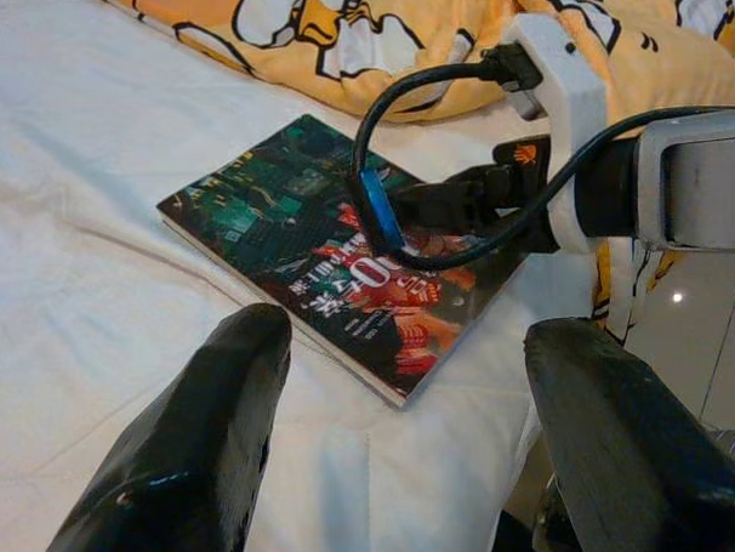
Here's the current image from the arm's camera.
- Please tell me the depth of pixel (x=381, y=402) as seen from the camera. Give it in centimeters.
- Approx. 27.7 cm
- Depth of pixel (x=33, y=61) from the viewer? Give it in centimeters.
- Approx. 47.3 cm
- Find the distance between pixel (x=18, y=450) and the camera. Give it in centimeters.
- Approx. 25.7 cm
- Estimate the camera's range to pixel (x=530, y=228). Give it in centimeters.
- Approx. 25.4 cm
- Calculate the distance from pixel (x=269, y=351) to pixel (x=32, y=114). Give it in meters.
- Approx. 0.455 m
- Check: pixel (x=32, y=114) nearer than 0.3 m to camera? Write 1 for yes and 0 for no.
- 0
